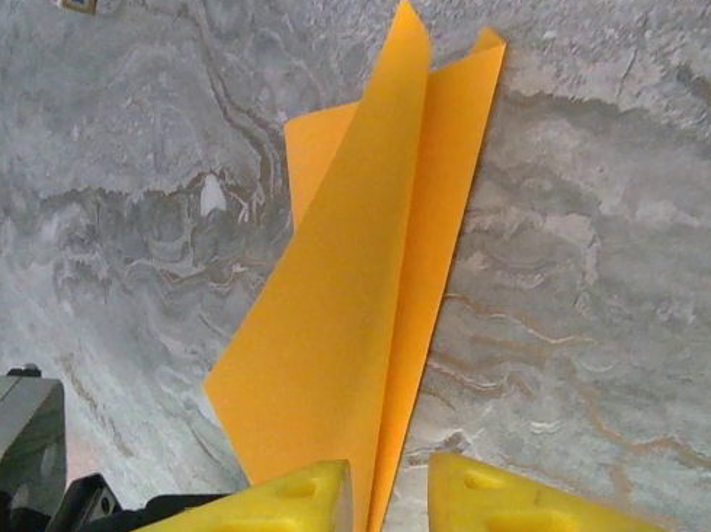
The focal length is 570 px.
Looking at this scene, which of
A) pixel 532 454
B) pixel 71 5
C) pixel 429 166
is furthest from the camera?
pixel 71 5

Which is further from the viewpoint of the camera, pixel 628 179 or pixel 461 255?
pixel 461 255

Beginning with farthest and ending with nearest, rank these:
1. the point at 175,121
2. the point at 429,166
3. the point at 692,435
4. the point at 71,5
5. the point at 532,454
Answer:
the point at 71,5 → the point at 175,121 → the point at 429,166 → the point at 532,454 → the point at 692,435

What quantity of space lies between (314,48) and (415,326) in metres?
0.104

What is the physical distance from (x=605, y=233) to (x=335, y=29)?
11.6 cm

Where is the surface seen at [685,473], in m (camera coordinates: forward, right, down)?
(0.114, 0.069, 0.043)

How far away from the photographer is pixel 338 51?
7.45 inches

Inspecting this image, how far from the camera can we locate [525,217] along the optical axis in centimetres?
14.0

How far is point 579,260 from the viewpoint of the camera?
5.12 inches

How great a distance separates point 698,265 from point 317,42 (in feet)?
0.464

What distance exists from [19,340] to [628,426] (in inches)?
19.57

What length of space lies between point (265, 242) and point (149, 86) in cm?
13.0

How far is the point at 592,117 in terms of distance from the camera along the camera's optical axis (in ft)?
0.416

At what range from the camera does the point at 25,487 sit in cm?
15.6

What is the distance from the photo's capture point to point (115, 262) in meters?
0.330

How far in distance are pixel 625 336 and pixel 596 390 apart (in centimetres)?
1.5

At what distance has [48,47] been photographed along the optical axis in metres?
0.412

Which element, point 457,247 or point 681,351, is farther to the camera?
point 457,247

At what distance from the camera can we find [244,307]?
0.233 metres

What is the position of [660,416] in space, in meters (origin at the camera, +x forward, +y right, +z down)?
(0.117, 0.065, 0.032)

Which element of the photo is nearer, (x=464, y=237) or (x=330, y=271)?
(x=464, y=237)

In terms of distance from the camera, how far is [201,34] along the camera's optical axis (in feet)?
0.836

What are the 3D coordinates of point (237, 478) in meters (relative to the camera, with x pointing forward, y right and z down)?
(0.240, -0.049, 0.090)
